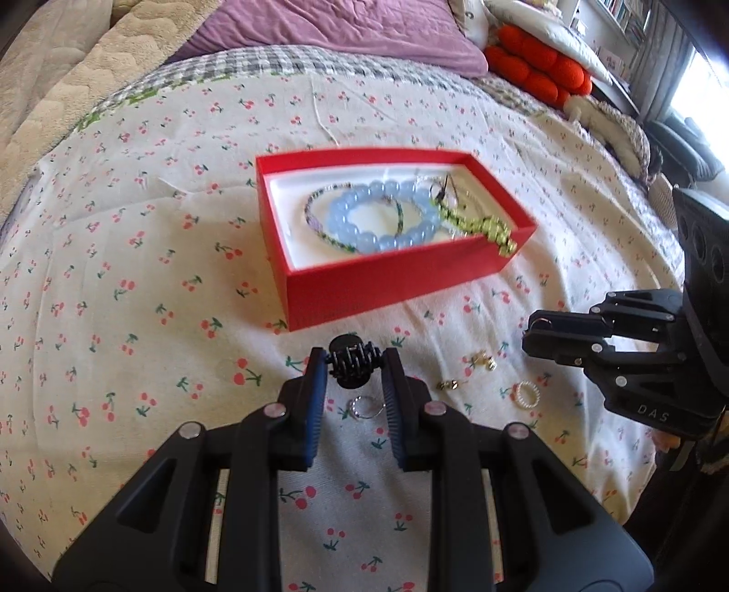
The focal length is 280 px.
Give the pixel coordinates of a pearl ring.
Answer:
[527, 394]

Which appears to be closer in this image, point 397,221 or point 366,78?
point 397,221

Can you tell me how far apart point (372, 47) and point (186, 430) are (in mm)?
679

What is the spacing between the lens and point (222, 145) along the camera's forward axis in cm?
21.3

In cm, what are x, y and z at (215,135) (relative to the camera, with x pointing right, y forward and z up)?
(-14.0, 23.2, 15.6)

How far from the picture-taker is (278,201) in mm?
154

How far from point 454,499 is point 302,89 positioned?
0.380 meters

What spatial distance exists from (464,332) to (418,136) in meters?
0.228

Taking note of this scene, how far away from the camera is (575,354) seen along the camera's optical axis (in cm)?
11.6

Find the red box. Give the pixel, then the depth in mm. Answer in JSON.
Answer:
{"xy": [401, 283], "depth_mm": 154}

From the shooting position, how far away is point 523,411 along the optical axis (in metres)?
0.153

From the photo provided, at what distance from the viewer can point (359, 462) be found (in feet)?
0.406

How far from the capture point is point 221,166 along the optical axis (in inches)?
8.17

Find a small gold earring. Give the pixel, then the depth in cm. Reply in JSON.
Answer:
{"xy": [449, 385], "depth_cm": 15.5}

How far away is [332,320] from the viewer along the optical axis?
6.33 inches

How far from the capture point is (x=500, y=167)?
12.10 inches

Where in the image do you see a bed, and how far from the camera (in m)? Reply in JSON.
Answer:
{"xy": [136, 254], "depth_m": 0.152}

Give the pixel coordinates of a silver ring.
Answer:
(364, 406)

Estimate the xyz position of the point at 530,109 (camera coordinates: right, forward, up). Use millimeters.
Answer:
(414, 458, 417)

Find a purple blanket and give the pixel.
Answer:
(342,41)

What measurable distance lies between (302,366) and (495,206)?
0.609 ft

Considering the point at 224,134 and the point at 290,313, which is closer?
the point at 290,313
